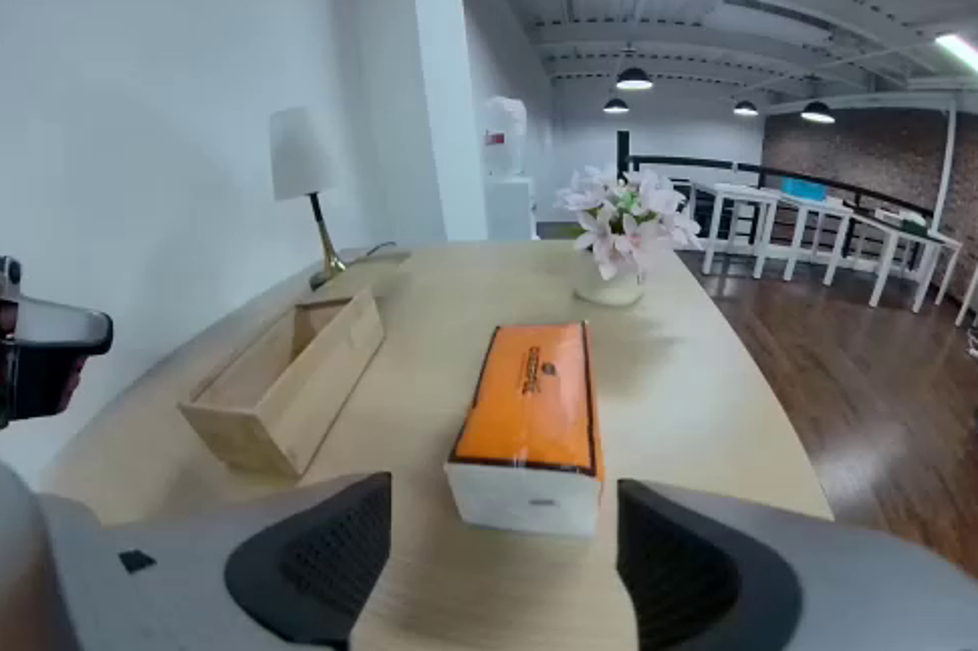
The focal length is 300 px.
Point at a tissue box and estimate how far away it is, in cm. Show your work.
Position in the image: (529, 424)
Opposite edges: (460, 429), (597, 429)
Span in pixels = 597 - 460 = 137 px
True span ≈ 8.1 cm
Distance from the camera = focal length · true span / span in pixels = 300 · 8.1 / 137 = 17.7 cm
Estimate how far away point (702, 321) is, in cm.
38.8
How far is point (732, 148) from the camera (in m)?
3.882
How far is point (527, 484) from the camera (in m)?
0.155
